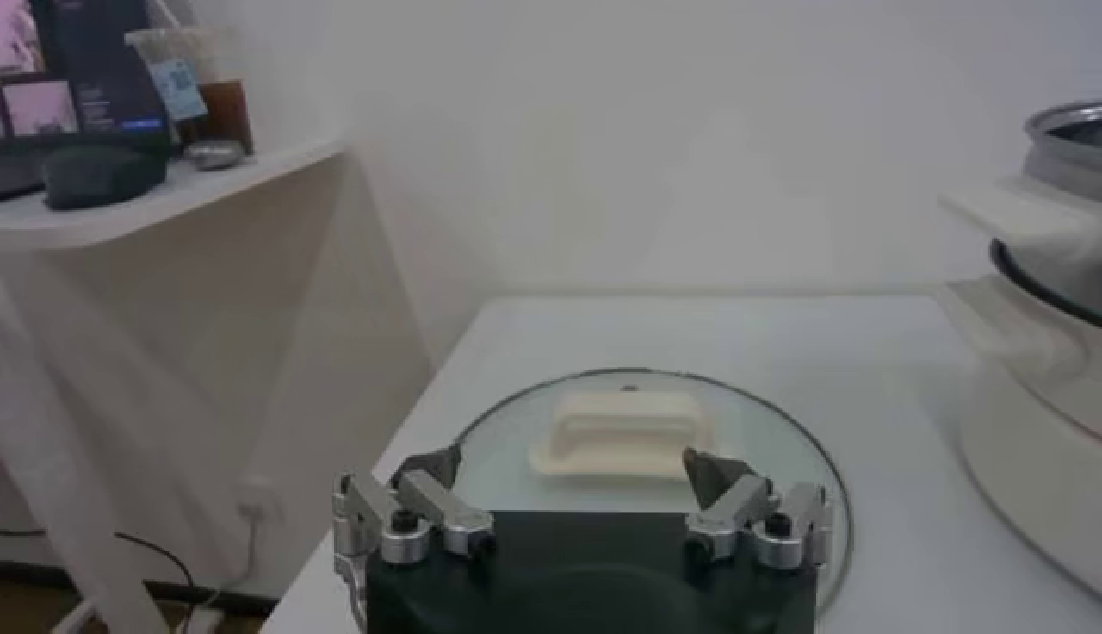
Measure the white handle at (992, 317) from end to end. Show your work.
Physical span ≈ 7.9 cm
Edge pixels: (949, 282), (1066, 376)
Span in pixels = √((1066 - 949)² + (376 - 282)²) = 150 px
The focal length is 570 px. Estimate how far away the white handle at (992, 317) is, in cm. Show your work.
Distance = focal length · physical span / span in pixels = 570 · 7.9 / 150 = 30.0 cm
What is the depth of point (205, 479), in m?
1.006
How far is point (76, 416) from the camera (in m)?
1.011
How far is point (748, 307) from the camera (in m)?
0.618
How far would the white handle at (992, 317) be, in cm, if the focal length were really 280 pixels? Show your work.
Distance = focal length · physical span / span in pixels = 280 · 7.9 / 150 = 14.7 cm
